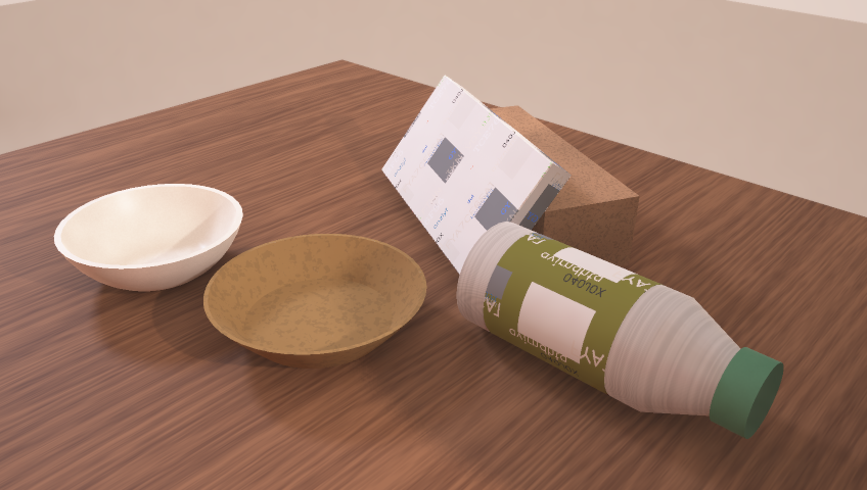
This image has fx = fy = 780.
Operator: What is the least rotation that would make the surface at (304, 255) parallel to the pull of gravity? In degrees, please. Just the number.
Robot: 39
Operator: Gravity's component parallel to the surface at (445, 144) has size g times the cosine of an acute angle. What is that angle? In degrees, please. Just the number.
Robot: 36
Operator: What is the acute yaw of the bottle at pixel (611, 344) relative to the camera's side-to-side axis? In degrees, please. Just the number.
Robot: 43
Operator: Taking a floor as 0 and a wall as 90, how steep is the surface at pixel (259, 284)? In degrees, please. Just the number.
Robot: 49
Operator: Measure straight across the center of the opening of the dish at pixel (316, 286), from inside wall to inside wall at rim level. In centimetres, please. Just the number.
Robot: 9.4
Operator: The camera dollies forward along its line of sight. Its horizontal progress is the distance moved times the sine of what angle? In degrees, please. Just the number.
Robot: 60
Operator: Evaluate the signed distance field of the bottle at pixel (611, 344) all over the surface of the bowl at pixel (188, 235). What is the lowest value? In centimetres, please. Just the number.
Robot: 11.5
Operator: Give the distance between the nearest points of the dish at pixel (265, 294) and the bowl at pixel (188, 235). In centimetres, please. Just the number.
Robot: 0.8
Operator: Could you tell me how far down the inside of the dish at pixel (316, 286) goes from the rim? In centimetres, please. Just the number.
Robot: 1.7
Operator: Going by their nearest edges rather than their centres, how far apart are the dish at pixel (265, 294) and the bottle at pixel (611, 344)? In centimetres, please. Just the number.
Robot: 1.4
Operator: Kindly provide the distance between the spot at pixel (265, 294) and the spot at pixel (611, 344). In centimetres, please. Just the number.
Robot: 16.8
